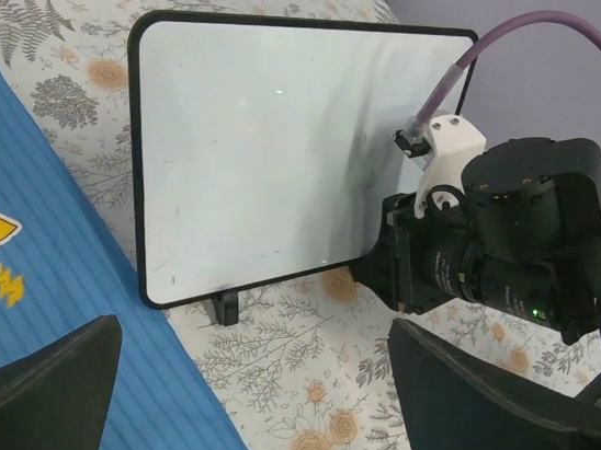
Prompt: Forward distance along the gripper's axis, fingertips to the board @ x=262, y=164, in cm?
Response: 20.5

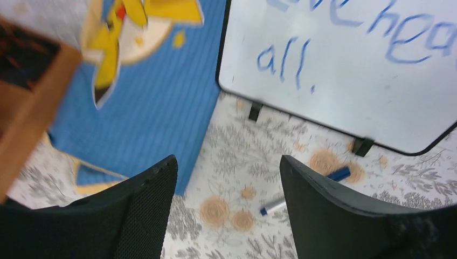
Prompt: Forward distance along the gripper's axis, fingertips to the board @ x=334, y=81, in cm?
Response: 14.5

